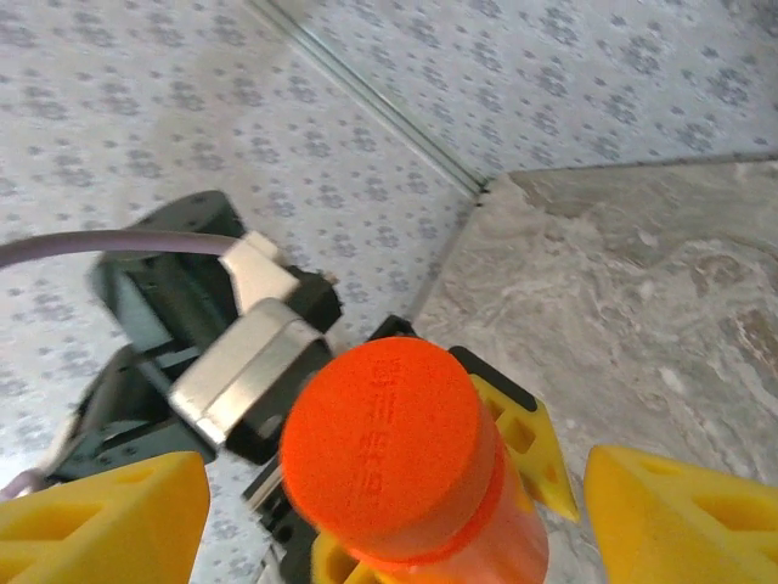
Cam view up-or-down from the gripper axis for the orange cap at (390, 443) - Up
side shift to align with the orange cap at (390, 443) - 0.1 cm to the left
